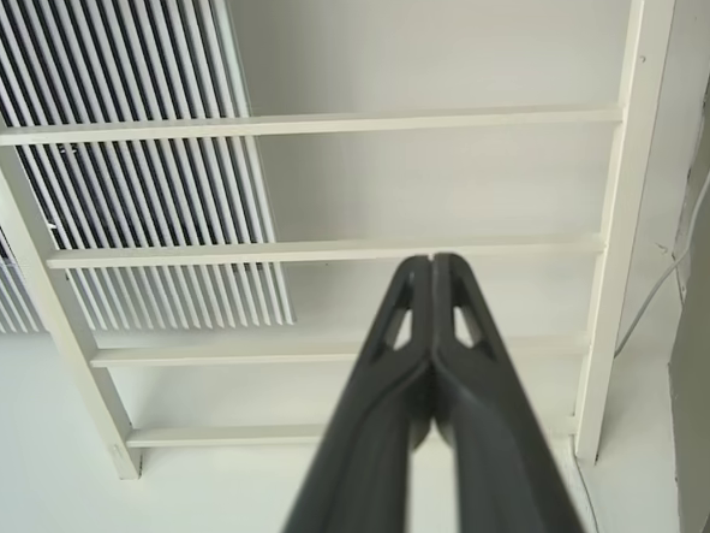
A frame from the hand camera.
Which one is deeper in the image, pixel x=230, y=164 or pixel x=564, y=187? Reply in plain English. Pixel x=564, y=187 is the farther one.
I need to know which is nearer the camera, pixel x=467, y=187 or pixel x=28, y=438. Reply in plain English. Pixel x=467, y=187, by the look of it.
Find the depth of pixel x=141, y=232. Reply in plain English. 36.8in from the camera.
Checking: how far is pixel x=237, y=90 from my camera right now? Reply in plain English. Around 31.8in.
What is the distance between the camera and pixel x=679, y=507? Reply in plain English. Roughly 39.6in.
What distance is there between pixel x=679, y=507 and pixel x=28, y=438? Reply in plain English. Looks like 48.4in.
